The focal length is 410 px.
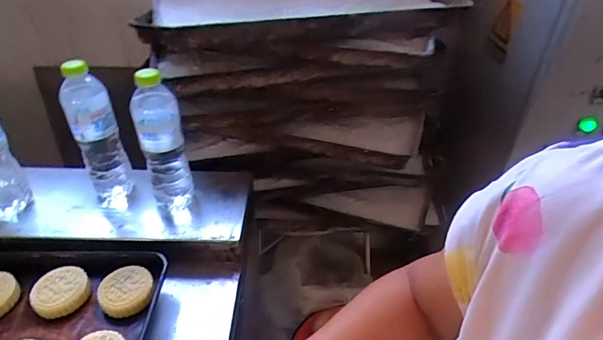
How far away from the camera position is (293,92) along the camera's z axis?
2.655 feet

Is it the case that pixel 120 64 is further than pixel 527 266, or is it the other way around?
pixel 120 64

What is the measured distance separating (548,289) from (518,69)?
82.4 cm

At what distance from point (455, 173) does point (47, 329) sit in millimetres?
997

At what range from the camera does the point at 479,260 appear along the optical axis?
26.2 centimetres

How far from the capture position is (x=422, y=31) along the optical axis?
0.832m

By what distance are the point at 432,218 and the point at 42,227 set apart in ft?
2.536

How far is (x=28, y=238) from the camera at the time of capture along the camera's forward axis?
621mm

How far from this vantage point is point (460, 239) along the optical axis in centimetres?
28.3

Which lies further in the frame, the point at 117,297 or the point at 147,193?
the point at 147,193

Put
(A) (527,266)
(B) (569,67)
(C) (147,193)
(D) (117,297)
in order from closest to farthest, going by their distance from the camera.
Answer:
(A) (527,266)
(D) (117,297)
(C) (147,193)
(B) (569,67)

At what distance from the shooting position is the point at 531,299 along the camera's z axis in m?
0.221

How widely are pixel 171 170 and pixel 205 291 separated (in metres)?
0.190

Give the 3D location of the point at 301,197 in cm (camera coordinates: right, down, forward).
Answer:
(-0.1, 6.2, 93.9)

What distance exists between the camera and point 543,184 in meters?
0.220

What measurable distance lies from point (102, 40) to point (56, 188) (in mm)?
619

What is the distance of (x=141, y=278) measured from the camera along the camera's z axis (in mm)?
571

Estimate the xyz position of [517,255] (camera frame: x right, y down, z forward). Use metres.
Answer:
(0.121, 0.048, 0.229)

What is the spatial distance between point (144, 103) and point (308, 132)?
406 millimetres

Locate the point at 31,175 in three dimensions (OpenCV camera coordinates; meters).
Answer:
(-0.469, 0.010, 0.710)

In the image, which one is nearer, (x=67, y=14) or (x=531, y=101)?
(x=531, y=101)

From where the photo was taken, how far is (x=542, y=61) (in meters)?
0.809

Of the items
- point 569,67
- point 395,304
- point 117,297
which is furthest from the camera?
point 569,67
